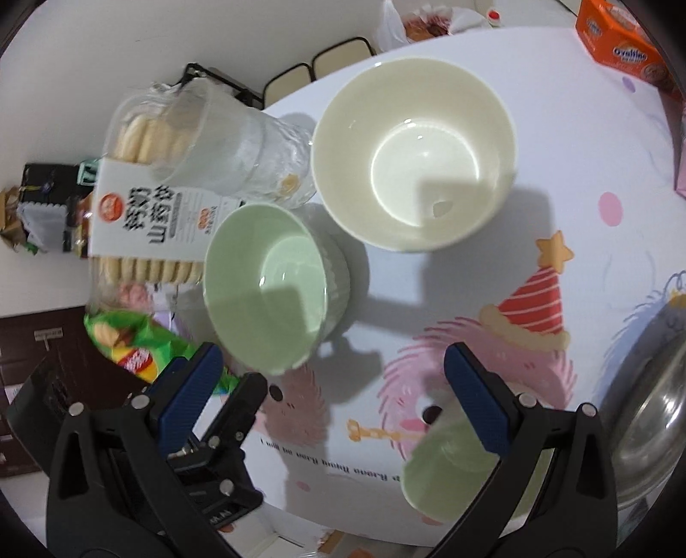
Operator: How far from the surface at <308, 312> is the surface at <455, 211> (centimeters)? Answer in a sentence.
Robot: The direct distance between the surface at <455, 211> and the surface at <308, 312> works out to 14.3 centimetres.
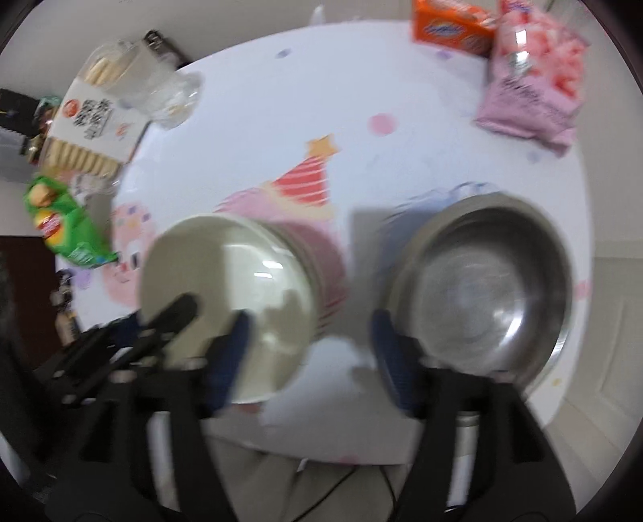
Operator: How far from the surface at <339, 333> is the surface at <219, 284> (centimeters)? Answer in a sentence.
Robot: The direct distance between the surface at <219, 284> and the surface at <339, 333> works out to 11.5 centimetres.
